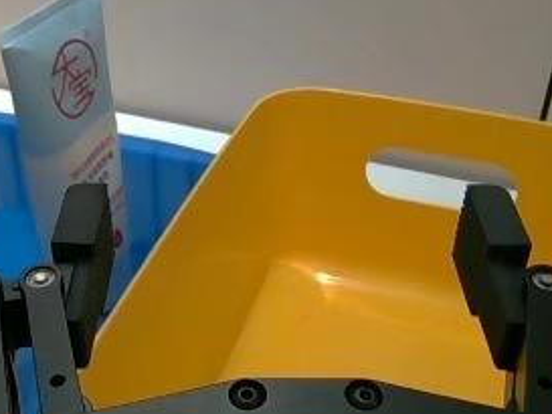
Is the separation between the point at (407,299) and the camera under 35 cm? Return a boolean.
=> false
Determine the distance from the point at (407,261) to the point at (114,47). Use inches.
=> ~11 in
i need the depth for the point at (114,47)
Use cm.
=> Around 60 cm.
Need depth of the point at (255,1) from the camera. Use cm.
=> 54 cm from the camera.
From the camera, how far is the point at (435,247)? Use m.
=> 0.46 m, roughly.
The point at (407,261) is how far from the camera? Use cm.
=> Somewhere near 47 cm.
